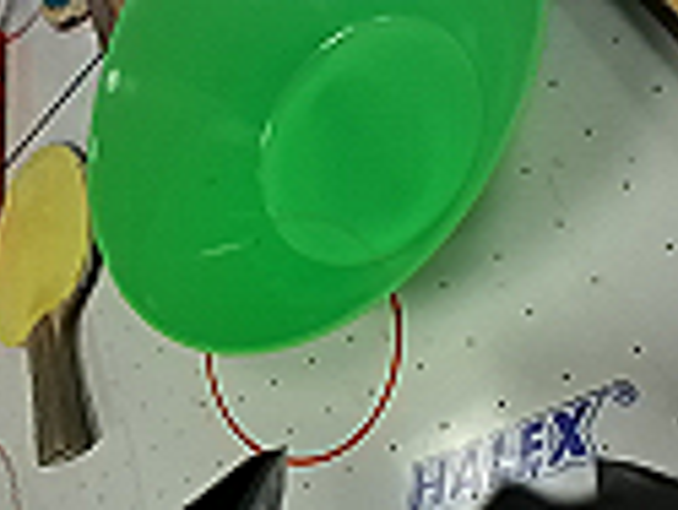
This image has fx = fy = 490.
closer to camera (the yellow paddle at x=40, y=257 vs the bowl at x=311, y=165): the bowl
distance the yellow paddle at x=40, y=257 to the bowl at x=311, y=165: 26.9 cm
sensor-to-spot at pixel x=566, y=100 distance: 18.2 cm
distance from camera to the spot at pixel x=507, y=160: 19.2 cm
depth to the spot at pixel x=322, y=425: 22.7 cm
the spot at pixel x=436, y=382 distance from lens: 19.7 cm
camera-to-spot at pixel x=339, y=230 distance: 23.8 cm
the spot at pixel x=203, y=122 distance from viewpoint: 26.4 cm
